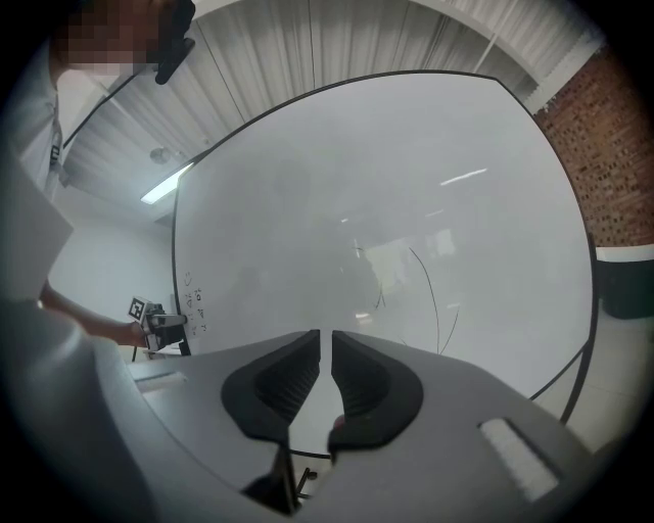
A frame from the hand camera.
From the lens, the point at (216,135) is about 112 centimetres away.
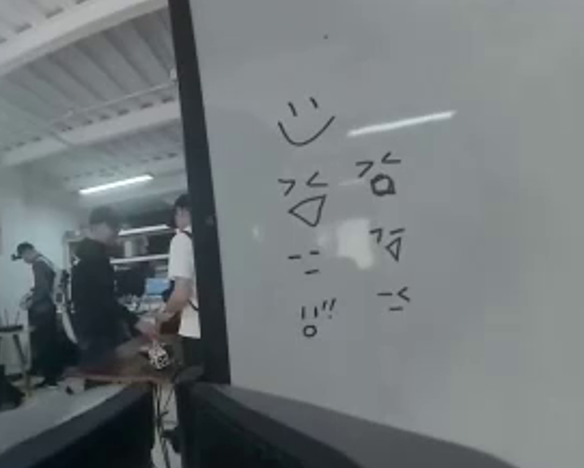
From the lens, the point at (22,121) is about 237 centimetres away.
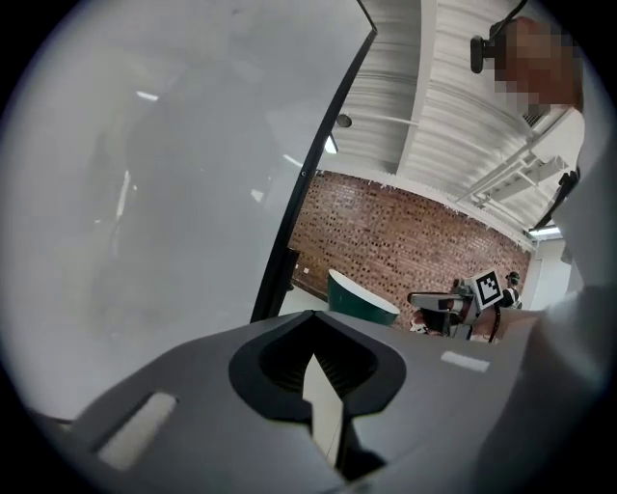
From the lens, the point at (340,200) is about 256 centimetres away.
